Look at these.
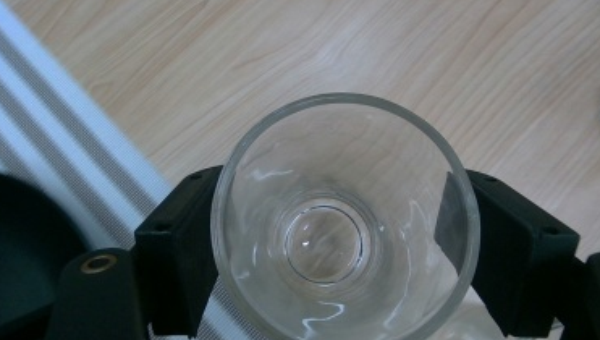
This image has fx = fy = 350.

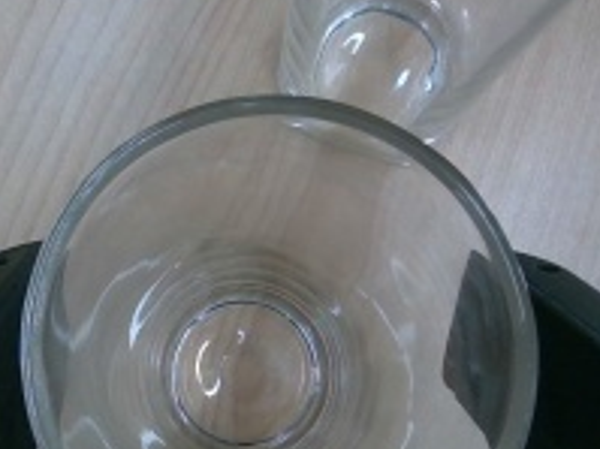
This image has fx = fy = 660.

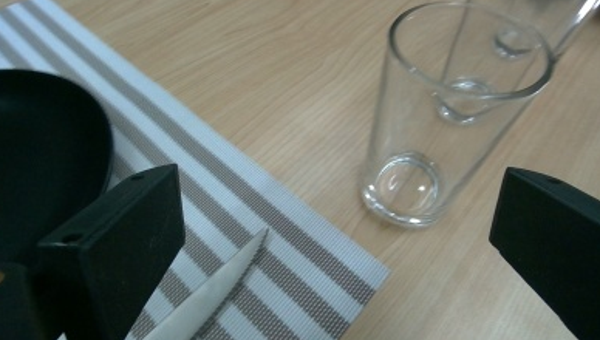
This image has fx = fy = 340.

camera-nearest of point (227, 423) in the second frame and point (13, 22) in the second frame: point (227, 423) in the second frame
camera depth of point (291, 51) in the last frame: 30.5 cm
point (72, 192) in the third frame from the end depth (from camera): 22.9 cm
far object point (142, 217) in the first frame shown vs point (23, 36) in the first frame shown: point (23, 36) in the first frame shown
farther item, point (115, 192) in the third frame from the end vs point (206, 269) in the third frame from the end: point (115, 192) in the third frame from the end
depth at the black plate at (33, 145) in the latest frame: 23.7 cm
